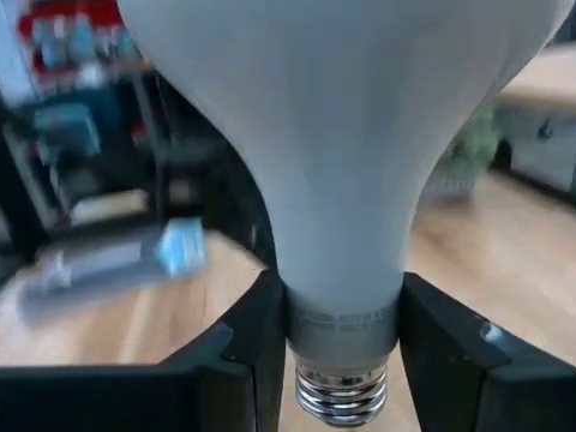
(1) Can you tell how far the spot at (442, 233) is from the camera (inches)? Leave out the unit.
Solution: 18.6
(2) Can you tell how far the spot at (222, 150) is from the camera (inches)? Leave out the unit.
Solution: 8.9
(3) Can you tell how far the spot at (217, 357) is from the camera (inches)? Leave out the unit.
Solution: 2.4
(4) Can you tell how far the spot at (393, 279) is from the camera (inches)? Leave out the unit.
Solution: 3.5
